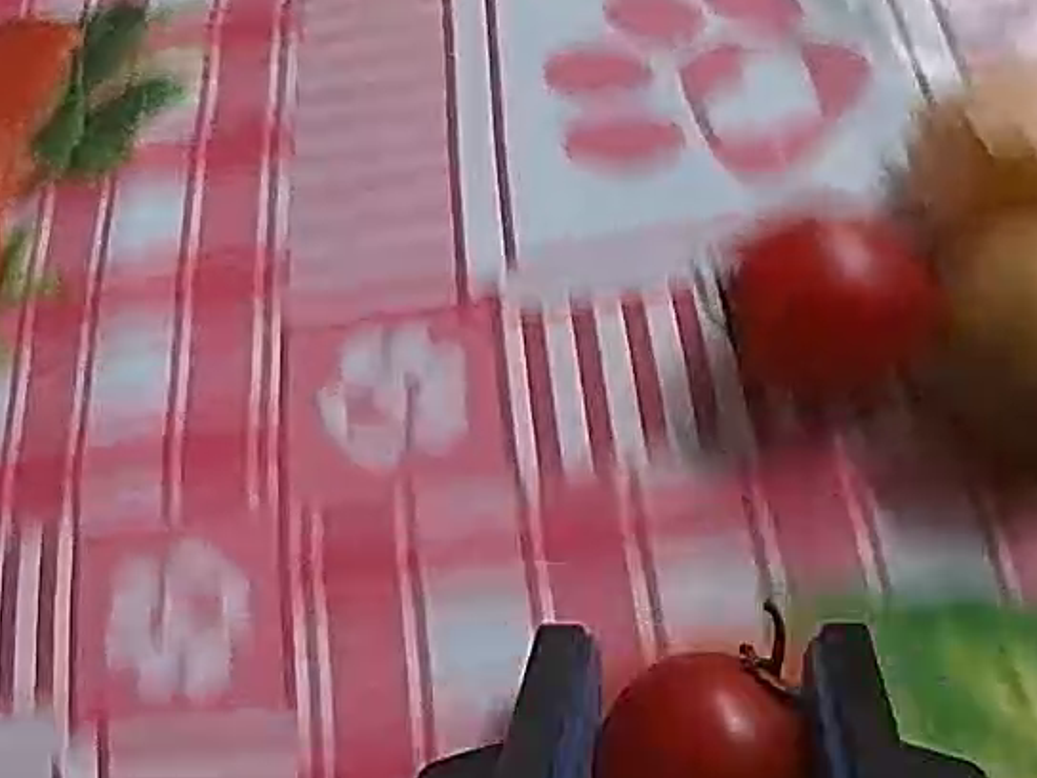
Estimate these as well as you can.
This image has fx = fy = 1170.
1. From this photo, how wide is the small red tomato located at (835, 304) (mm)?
~24 mm
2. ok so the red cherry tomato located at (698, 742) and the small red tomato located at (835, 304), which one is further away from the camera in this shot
the small red tomato
